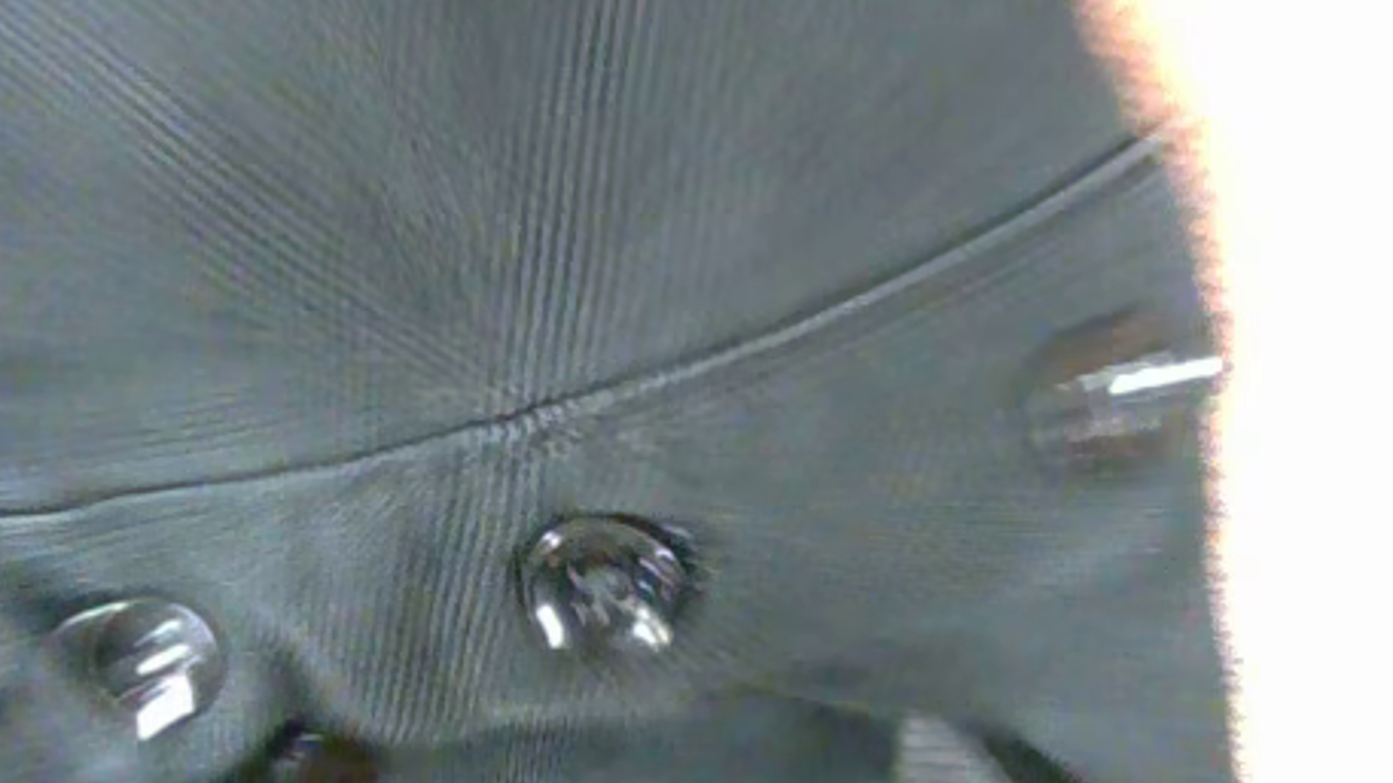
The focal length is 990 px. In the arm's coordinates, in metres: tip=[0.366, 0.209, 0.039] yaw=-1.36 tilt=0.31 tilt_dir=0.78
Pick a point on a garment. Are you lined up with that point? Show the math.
Garment: at (364, 193)
Going straight down, the gripper lands at: (723, 558)
Gap right in the image ≈ -0.051 m
Gap up in the image ≈ 0.051 m
Image right, in the arm's axes = (cos(yaw), sin(yaw)) = (cos(-1.36), sin(-1.36)) = (0.209, -0.978)
Image up, in the arm's axes = (-sin(yaw), cos(yaw)) = (0.978, 0.209)
Move = gap right * image right + gap up * image up = -0.051 * (0.209, -0.978) + 0.051 * (0.978, 0.209) = (0.039, 0.061) m
Target = tip + move = (0.366, 0.209) + (0.039, 0.061) = (0.405, 0.270) m
Length of the move = sqrt(0.039^2 + 0.061^2) = 0.072 m
Lined up (within 0.02 m)? 0.072 >= 0.02, so no
